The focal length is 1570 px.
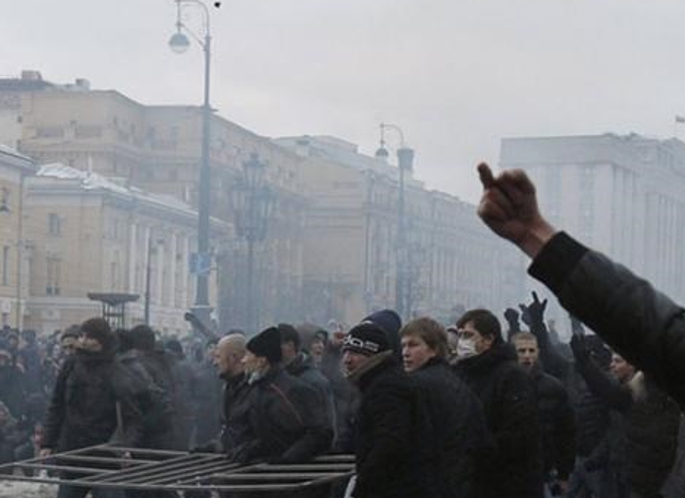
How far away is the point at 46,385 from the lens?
27.6 meters

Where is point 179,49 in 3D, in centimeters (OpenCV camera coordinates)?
(-404, -496, 3986)

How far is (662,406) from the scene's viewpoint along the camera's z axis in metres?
10.5

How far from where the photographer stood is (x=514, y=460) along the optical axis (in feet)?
28.9

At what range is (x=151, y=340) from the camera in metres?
14.3

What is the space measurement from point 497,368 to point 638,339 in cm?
598

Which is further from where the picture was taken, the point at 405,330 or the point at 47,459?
the point at 47,459

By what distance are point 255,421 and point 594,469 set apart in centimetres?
386

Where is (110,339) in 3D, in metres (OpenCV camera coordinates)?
(-1.63, 0.64, 11.18)

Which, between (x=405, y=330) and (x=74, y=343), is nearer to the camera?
(x=405, y=330)

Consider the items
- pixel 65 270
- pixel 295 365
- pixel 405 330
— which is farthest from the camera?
pixel 65 270

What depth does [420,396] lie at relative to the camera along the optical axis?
7.58 meters

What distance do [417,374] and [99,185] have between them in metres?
69.1

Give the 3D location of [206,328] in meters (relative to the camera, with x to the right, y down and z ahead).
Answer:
(-1.69, 1.00, 19.63)

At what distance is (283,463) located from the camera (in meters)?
9.09

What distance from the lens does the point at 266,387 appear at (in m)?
9.32

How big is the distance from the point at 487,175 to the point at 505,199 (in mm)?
76

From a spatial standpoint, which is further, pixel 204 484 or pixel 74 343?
pixel 74 343

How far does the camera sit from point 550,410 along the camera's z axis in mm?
10238

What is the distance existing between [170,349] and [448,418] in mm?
11091

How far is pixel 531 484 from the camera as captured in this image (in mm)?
8848

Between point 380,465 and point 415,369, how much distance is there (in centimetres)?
72

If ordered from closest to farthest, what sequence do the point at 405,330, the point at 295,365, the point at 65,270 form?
the point at 405,330 → the point at 295,365 → the point at 65,270
